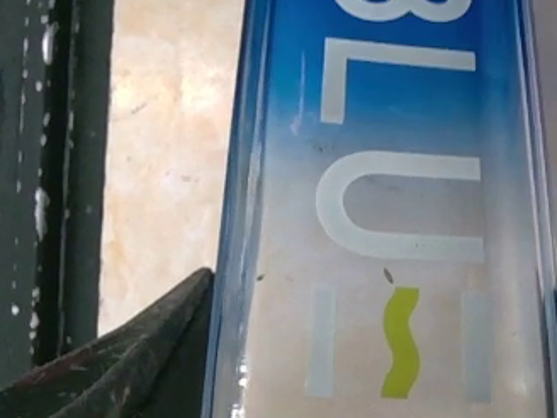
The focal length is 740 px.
> I'm checking: the spot at 102,228 further than 20 cm from the camera? Reply YES or NO.
YES
> Not the pixel distance, the real one: how far is the spot at 163,337 from the spot at 102,228? Answer in a sentence.
From the spot at 163,337 to the spot at 102,228 it is 19.1 cm.
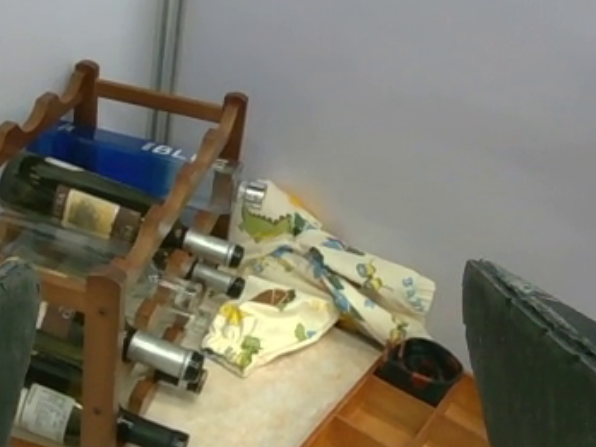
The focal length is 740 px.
> I'm checking: the spot at 7,206 further than 52 cm from the camera? Reply YES or NO.
YES
> Not the pixel distance, the real one: how far is the spot at 506,312 from the spot at 242,268? Answer in a sentence.
From the spot at 506,312 to the spot at 242,268 it is 91.2 cm.
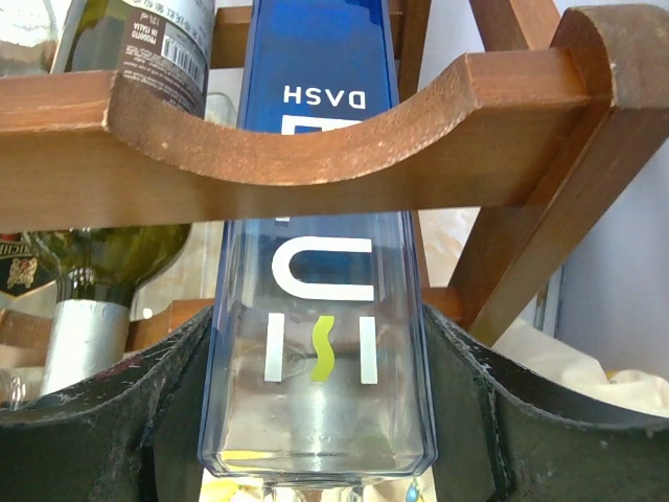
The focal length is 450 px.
> I'm checking: the spot at 129,460 further than 4.2 cm from the camera? Reply YES or NO.
YES
> Not the pixel distance, the real one: how far is the spot at 653,325 from the spot at 345,258? Answer in a sentence.
From the spot at 653,325 to the spot at 345,258 it is 22.6 cm.
